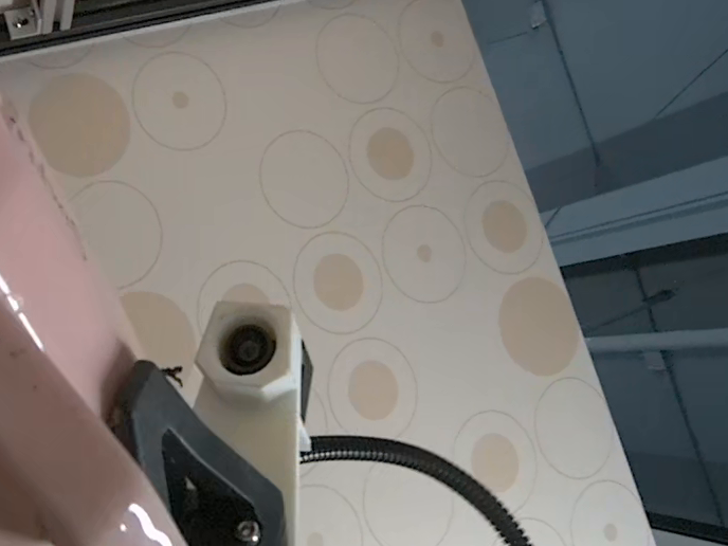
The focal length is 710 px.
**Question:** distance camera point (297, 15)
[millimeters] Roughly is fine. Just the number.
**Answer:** 811

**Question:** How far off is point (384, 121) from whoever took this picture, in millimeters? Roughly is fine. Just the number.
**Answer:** 844

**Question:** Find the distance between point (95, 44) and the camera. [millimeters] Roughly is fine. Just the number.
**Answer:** 693

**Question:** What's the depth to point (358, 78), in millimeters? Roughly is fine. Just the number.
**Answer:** 836

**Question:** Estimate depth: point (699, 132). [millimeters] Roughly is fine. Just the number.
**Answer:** 2786

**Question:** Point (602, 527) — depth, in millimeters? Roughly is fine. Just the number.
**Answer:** 896

